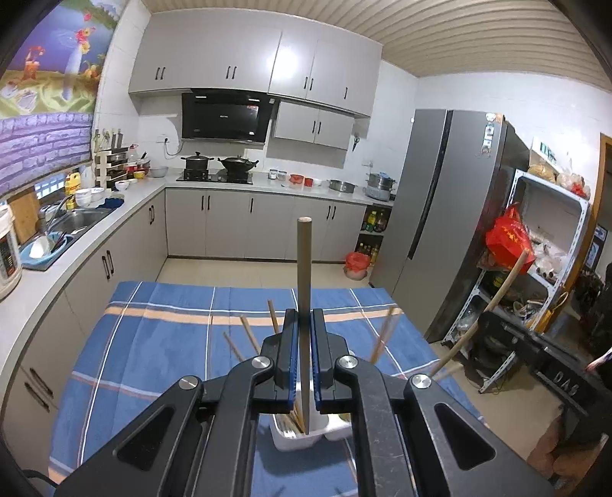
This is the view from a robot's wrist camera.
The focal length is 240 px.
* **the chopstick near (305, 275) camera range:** 0.109 m
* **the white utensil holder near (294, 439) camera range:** 0.221 m
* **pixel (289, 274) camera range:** 2.243 m
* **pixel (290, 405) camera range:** 0.065 m
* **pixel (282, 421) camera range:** 0.251 m
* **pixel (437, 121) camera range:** 1.373 m
